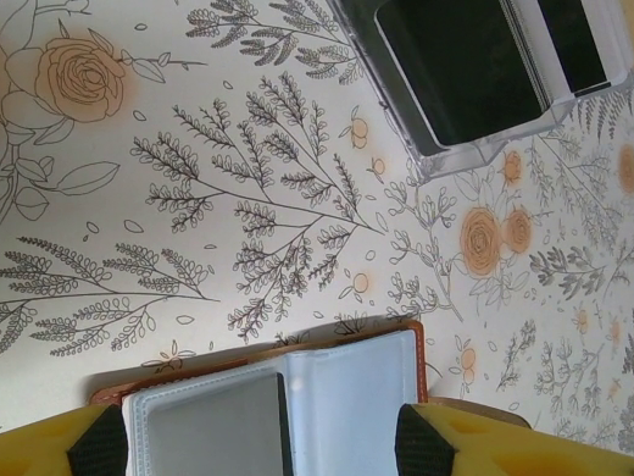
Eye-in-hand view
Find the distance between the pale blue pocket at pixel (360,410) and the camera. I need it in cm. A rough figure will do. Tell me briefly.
Looks like 20 centimeters.
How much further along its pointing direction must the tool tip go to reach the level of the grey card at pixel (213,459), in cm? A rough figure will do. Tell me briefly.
4 centimeters.
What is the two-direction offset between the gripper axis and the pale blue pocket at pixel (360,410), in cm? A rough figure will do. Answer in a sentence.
It's 4 centimeters to the right and 7 centimeters down.
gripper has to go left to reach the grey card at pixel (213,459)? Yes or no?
Yes
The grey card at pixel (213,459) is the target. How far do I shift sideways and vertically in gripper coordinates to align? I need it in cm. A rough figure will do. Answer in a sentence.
The alignment correction needed for the grey card at pixel (213,459) in the gripper frame is 2 centimeters to the left and 6 centimeters down.
